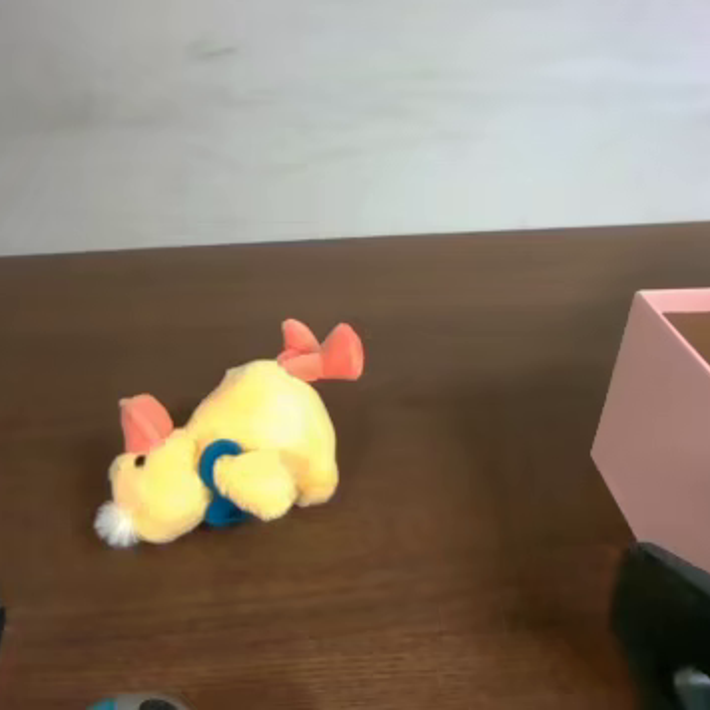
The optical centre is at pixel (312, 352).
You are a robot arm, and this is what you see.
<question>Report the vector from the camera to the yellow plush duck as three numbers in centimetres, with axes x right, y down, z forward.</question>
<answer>(-4.5, 5.5, 29.8)</answer>
